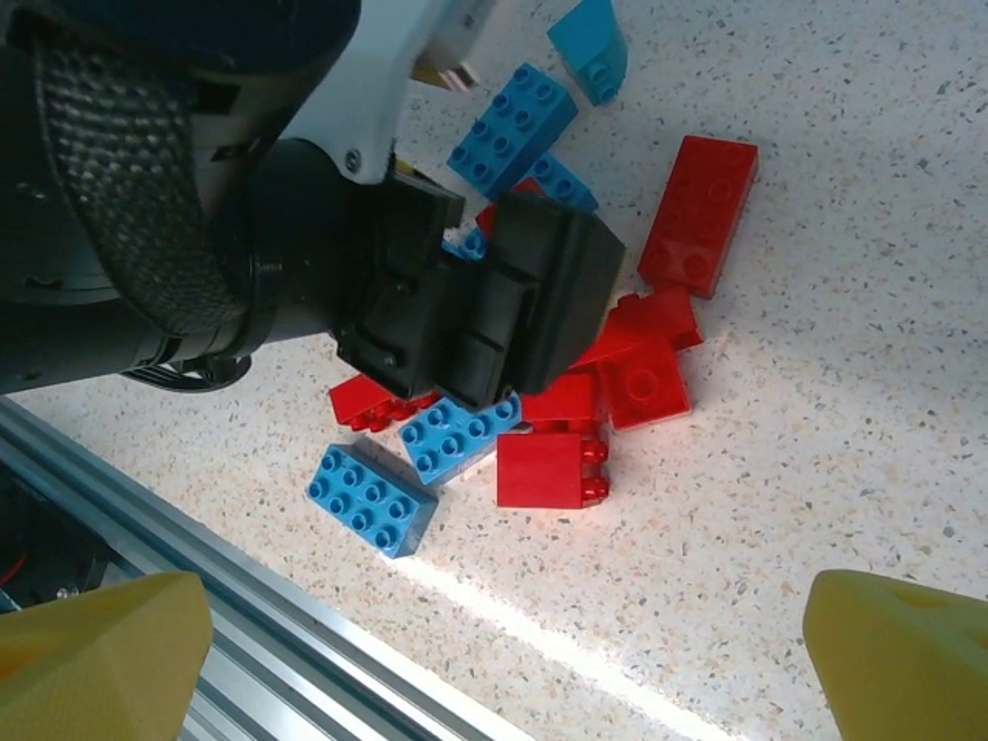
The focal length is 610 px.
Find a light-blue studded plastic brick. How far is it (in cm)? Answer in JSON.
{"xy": [389, 510], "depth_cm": 29.3}
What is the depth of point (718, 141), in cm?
25.6
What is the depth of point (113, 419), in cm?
42.2
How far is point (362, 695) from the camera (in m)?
0.317
